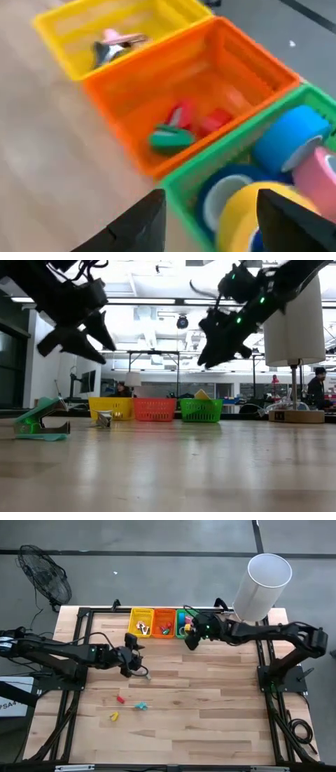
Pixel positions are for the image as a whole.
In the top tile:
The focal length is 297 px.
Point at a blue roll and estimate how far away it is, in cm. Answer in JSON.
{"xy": [290, 135], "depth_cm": 21.4}
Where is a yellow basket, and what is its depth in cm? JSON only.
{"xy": [73, 30], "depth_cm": 32.5}
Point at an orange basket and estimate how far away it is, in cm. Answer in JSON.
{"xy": [250, 62], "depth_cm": 27.9}
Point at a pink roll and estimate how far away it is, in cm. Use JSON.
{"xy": [332, 188], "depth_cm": 19.7}
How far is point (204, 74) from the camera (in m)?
0.322
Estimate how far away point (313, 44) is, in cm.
151.1
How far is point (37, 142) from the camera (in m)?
0.290
